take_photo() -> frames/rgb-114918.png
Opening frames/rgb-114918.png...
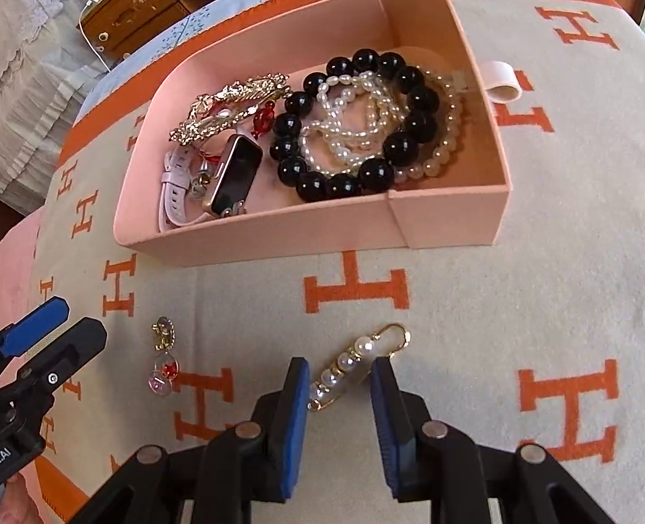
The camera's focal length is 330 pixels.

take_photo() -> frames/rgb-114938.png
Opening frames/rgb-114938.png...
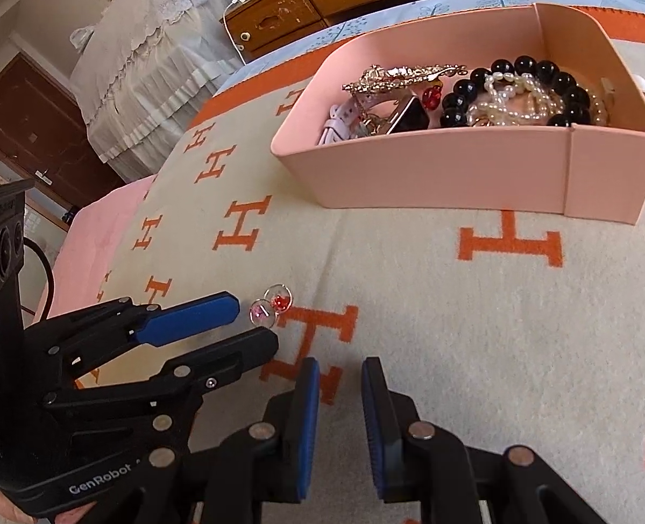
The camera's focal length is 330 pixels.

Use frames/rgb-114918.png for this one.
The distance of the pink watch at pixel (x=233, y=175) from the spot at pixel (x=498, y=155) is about 12.1 centimetres.
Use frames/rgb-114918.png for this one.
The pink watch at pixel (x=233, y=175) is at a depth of 15.6 centimetres.
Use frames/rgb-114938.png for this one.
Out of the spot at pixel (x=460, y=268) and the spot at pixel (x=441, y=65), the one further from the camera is the spot at pixel (x=441, y=65).
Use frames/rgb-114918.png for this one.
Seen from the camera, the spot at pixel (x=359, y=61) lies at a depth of 15.0 centimetres.
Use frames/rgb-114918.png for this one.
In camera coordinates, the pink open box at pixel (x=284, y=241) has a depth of 13.6 centimetres.
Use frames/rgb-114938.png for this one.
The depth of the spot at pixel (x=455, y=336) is 11.7 centimetres.
